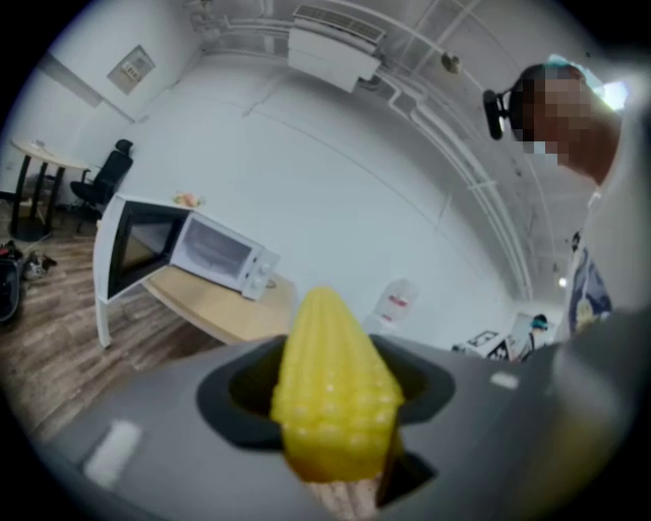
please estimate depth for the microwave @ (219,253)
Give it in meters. About 0.604 m.
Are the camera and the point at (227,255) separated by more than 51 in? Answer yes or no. No.
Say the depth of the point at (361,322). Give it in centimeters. About 157.4 cm.
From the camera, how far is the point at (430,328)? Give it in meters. About 1.813 m.
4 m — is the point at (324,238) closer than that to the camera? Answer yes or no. Yes.
